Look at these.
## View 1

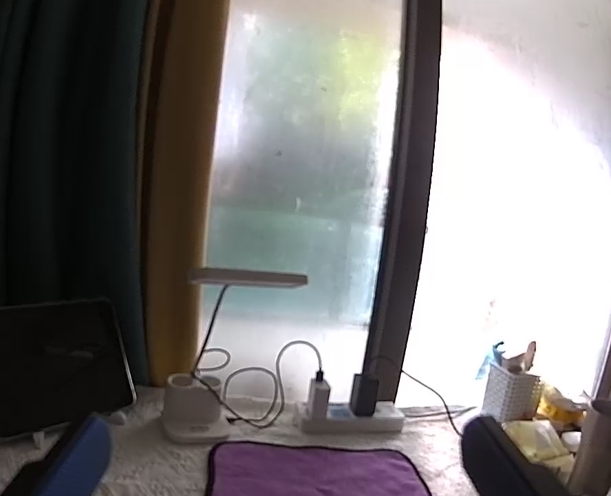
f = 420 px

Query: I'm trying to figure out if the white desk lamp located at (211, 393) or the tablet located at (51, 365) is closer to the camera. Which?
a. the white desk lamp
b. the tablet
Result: b
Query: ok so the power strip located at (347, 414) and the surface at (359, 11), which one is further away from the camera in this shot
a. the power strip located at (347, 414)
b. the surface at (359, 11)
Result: b
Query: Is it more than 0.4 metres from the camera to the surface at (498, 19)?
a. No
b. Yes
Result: b
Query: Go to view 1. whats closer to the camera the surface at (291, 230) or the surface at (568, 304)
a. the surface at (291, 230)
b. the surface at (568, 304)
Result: a
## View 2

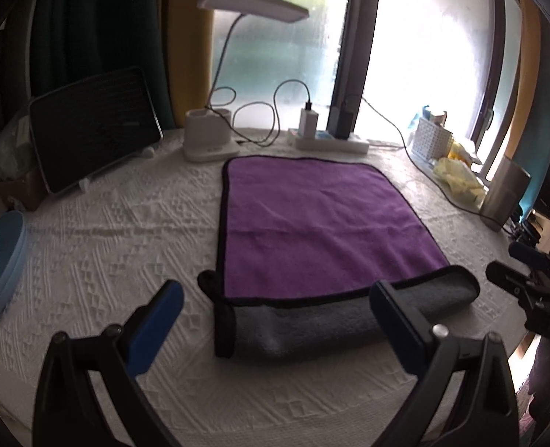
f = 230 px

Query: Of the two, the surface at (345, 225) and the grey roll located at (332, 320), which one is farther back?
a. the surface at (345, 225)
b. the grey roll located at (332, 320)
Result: a
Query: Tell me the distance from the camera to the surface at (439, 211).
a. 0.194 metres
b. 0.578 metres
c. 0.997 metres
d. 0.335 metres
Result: d
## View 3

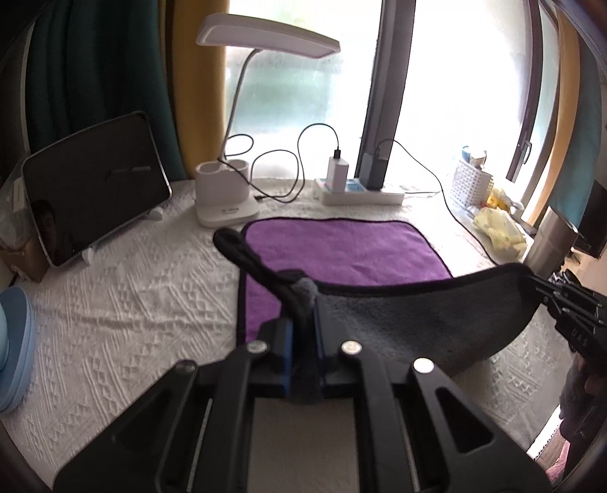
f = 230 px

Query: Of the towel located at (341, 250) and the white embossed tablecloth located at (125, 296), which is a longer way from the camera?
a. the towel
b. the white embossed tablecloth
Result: a
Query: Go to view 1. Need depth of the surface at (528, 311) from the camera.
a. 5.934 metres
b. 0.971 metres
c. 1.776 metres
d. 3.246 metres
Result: b
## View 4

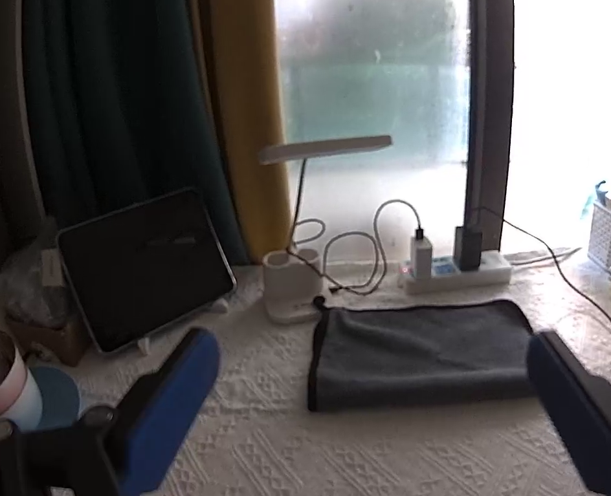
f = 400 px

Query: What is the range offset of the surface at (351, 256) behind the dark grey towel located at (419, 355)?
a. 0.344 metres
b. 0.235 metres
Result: a
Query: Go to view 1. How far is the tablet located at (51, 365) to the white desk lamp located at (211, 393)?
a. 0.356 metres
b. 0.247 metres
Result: b
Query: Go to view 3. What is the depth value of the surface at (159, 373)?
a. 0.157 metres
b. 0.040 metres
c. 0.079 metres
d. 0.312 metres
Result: a
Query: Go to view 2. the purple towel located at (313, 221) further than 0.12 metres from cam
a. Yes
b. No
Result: a
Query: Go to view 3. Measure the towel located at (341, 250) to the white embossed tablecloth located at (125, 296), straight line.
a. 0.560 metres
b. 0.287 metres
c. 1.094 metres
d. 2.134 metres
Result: b
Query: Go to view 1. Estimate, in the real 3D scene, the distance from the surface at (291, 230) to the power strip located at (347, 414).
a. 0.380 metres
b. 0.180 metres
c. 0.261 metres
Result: a
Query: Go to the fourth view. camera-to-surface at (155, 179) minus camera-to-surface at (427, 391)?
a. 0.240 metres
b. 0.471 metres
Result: a
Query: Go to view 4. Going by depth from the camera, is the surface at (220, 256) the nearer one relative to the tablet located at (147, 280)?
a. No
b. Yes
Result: a
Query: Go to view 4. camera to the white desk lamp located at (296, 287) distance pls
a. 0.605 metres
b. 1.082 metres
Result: a
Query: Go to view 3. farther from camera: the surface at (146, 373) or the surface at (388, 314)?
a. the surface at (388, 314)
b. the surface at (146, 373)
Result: b
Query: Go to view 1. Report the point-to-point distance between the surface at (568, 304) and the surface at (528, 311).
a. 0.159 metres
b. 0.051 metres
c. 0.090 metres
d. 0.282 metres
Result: a
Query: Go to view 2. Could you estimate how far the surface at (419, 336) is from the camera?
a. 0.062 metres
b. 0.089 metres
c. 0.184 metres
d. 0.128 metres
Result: a
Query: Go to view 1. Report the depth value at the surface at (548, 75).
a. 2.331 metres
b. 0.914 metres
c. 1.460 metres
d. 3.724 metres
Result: b
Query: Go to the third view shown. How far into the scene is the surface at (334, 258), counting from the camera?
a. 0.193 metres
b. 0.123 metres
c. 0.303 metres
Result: c
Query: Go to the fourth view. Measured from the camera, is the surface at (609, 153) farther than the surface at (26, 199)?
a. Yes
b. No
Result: a
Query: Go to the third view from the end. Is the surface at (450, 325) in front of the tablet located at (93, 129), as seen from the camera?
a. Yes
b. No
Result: a
